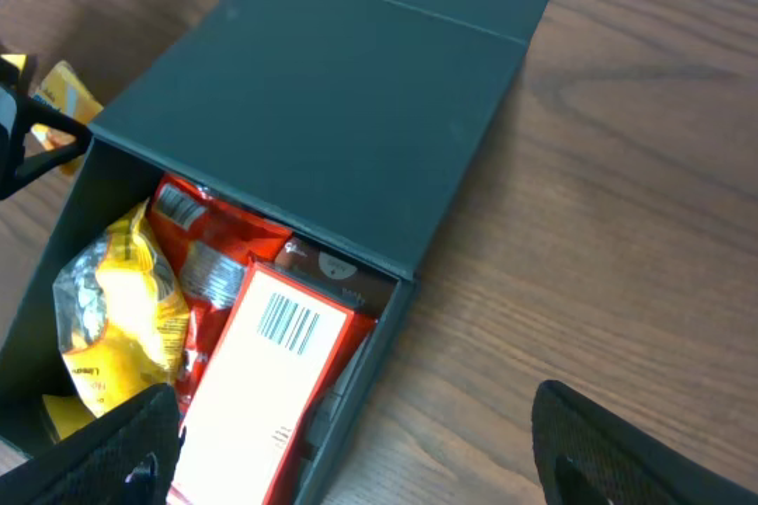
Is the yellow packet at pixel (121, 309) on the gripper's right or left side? Looks like left.
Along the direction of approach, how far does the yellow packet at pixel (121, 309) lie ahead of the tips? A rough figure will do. Roughly 14 cm.
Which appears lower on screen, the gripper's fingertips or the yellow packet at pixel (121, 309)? In the picture, the gripper's fingertips appear lower than the yellow packet at pixel (121, 309).
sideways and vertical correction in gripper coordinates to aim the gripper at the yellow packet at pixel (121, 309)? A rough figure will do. The gripper should go 13 cm left and 6 cm down.
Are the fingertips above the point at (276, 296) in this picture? No.
